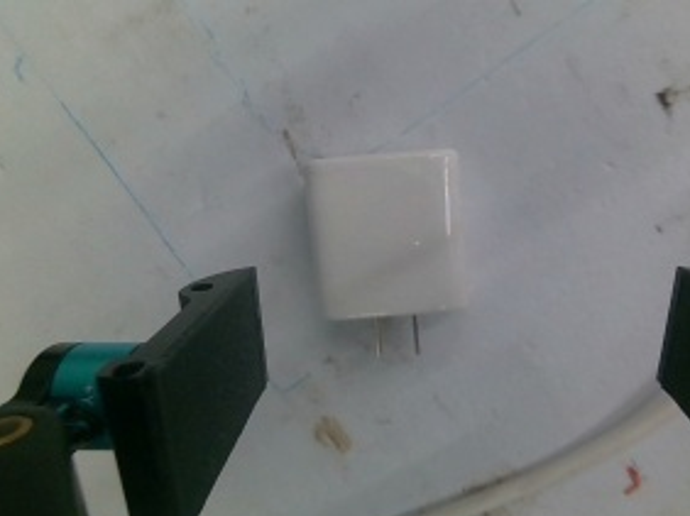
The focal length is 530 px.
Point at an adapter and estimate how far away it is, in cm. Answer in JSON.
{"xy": [390, 233], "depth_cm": 15.9}
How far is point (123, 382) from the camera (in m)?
0.068
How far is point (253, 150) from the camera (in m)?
0.182
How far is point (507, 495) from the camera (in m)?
0.196
